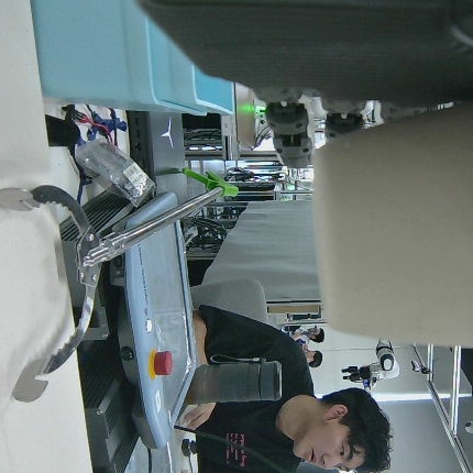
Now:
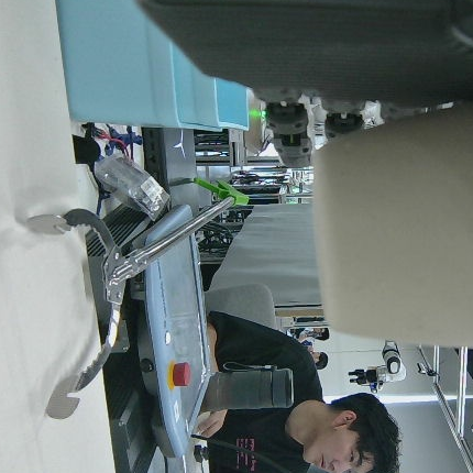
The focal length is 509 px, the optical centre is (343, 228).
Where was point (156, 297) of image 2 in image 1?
[137, 283]
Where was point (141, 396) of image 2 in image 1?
[121, 385]
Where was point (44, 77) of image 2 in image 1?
[13, 48]
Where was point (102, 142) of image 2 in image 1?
[84, 126]
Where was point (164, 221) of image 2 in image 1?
[147, 207]
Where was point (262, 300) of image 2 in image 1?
[254, 295]
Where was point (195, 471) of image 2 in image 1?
[182, 465]
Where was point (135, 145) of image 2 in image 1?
[119, 131]
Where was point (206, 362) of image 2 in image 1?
[191, 353]
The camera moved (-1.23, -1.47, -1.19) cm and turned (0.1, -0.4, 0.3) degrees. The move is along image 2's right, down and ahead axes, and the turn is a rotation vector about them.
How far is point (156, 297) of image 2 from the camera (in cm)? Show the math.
Same point in image 1: (137, 283)
Lens distortion: small
Corrected for the turn = (137, 283) rotated by (-0.1, 0.4, -0.3) degrees = (141, 285)
Parallax in x = 141 - 156 = -15 px
Pixels from centre = 141 - 343 = -202 px
Depth = (focal length × move right - pixels from centre × move ahead) / parallax = (509 × (-1.23) - (-202) × (-1.19)) / (-15) = (-626.07 - 240.38) / (-15) = -866.45 / (-15) = 57.8 cm
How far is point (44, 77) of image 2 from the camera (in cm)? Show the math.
Same point in image 1: (13, 48)
Lens distortion: small
Corrected for the turn = (13, 48) rotated by (-0.1, 0.4, -0.3) degrees = (17, 52)
Parallax in x = 17 - 44 = -27 px
Pixels from centre = 17 - 343 = -326 px
Depth = (focal length × move right - pixels from centre × move ahead) / parallax = (509 × (-1.23) - (-326) × (-1.19)) / (-27) = (-626.07 - 387.94) / (-27) = -1014.01 / (-27) = 37.6 cm
